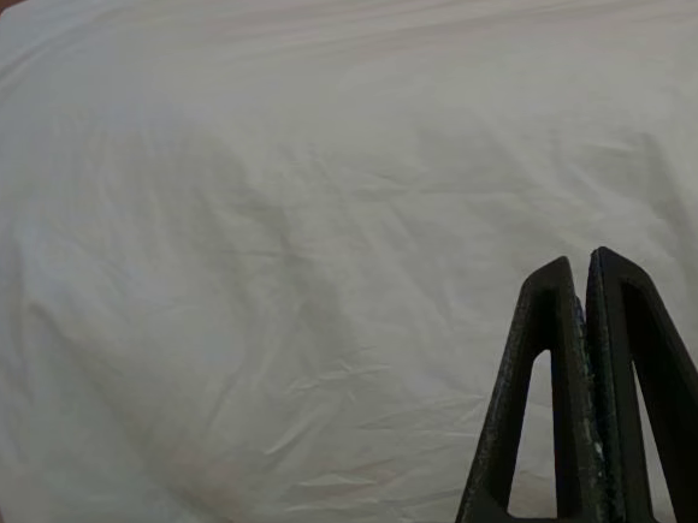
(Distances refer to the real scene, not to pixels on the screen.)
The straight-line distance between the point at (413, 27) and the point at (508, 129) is 22.1 centimetres.
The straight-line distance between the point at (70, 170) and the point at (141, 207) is 8.0 centimetres.
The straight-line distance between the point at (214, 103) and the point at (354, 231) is 17.3 centimetres.
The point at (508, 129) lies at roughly 58.8 centimetres from the camera.
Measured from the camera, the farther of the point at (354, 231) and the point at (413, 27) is the point at (413, 27).
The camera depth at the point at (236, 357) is 66.4 centimetres.
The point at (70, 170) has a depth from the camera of 73.3 centimetres.
